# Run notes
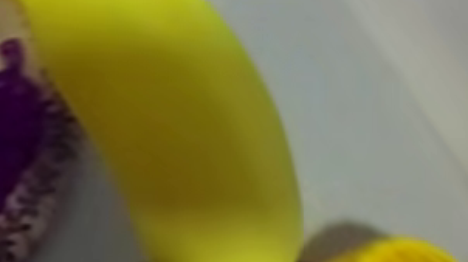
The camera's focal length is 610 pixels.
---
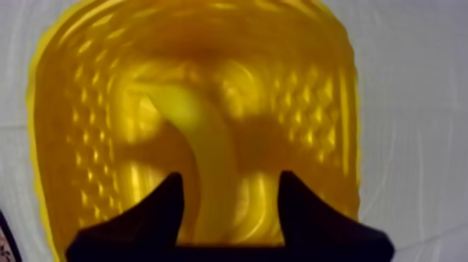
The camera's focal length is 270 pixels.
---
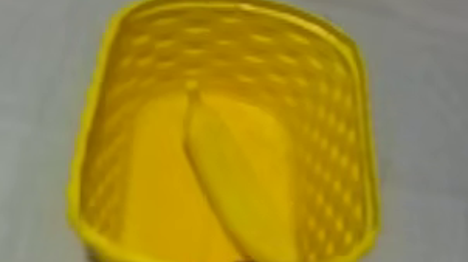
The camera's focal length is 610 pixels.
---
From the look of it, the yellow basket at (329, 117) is 17.4 inches from the camera.
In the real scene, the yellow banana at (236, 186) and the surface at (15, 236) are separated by 6.7 inches, point to point.
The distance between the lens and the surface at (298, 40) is 17.5 inches.
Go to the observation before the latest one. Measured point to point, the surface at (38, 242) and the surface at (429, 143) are 18.2 inches apart.
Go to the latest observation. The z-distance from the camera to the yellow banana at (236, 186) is 17.9 inches.
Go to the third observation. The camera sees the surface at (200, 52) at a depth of 18.2 inches.
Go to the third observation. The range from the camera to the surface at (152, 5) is 16.1 inches.
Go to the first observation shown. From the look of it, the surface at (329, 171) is 18.7 inches from the camera.
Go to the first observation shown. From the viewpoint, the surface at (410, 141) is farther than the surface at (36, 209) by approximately 4.9 inches.
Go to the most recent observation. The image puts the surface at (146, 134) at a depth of 18.4 inches.
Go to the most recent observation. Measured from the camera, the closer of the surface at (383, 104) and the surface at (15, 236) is the surface at (15, 236).
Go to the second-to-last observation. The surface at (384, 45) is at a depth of 10.1 inches.
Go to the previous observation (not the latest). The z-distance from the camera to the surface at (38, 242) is 8.2 inches.
